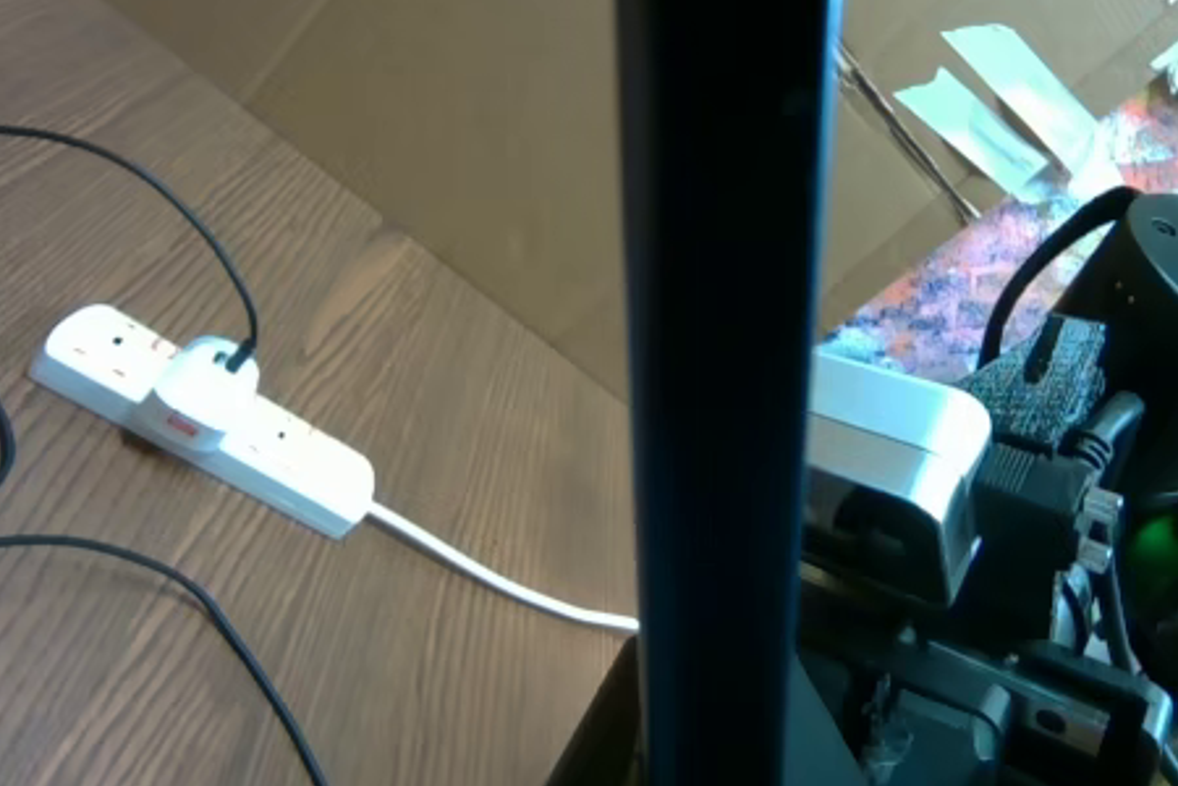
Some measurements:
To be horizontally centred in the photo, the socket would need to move right.
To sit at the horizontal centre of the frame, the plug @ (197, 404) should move right.
